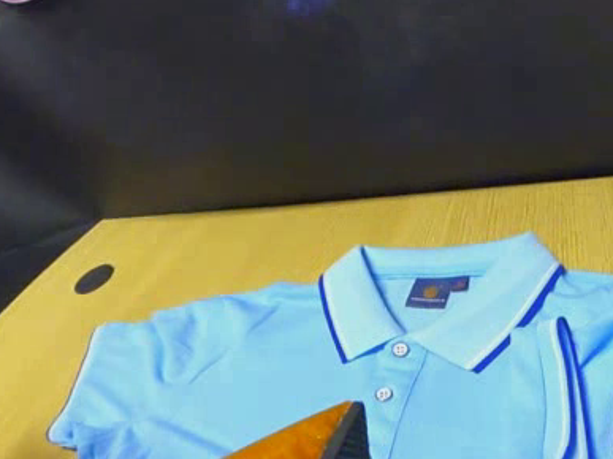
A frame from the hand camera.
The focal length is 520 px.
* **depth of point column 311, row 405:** 28.7 centimeters
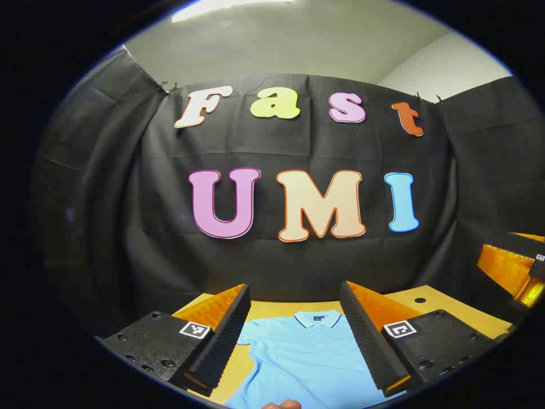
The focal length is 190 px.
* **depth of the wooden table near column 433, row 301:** 38.5 centimeters
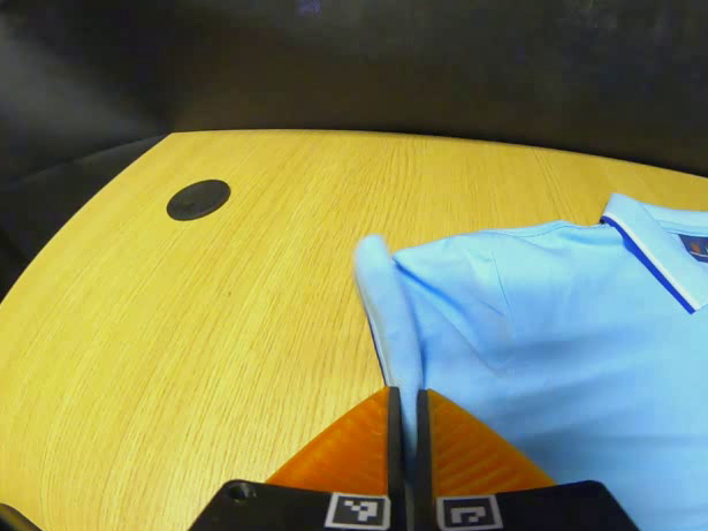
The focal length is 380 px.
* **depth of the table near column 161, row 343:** 16.1 centimeters
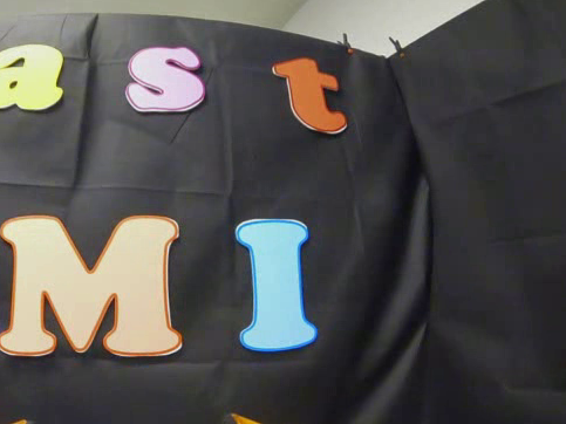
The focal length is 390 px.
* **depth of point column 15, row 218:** 59.4 centimeters
